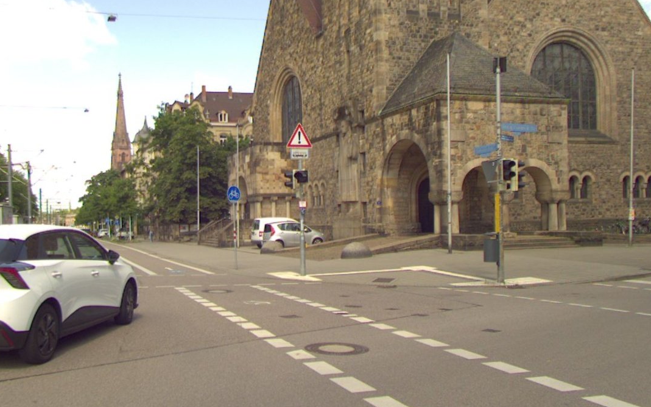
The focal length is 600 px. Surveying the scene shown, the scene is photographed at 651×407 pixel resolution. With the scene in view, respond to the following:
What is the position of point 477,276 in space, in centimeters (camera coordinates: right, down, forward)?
(422, 199, 1798)

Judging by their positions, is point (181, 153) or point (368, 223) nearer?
point (368, 223)

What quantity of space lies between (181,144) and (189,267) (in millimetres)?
33154

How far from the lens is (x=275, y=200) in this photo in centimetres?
4152

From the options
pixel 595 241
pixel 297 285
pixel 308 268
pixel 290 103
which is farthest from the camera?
pixel 290 103

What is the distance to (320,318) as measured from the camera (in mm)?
9504

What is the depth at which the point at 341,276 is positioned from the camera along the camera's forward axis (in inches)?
711

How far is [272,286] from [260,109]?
123 feet

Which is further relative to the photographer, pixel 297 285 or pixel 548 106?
pixel 548 106

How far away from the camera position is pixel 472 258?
22.5 m

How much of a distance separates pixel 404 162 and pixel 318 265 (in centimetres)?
1309

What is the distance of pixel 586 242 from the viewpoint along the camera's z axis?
2882 cm

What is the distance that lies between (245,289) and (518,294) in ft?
19.6

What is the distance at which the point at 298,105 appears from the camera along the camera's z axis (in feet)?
149

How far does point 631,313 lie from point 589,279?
6.70m

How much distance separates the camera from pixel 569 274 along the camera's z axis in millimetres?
17806

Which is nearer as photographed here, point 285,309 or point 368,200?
point 285,309

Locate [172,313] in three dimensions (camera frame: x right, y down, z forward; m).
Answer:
(-2.62, 1.82, 10.08)

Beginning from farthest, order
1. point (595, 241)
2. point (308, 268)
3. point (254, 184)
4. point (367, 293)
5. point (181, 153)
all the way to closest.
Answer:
1. point (181, 153)
2. point (254, 184)
3. point (595, 241)
4. point (308, 268)
5. point (367, 293)

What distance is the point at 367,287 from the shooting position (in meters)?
15.4

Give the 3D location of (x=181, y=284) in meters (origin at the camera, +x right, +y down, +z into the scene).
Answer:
(-3.78, 2.04, 15.43)

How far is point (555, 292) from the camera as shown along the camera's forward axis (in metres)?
13.9

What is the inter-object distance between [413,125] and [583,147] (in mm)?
15708
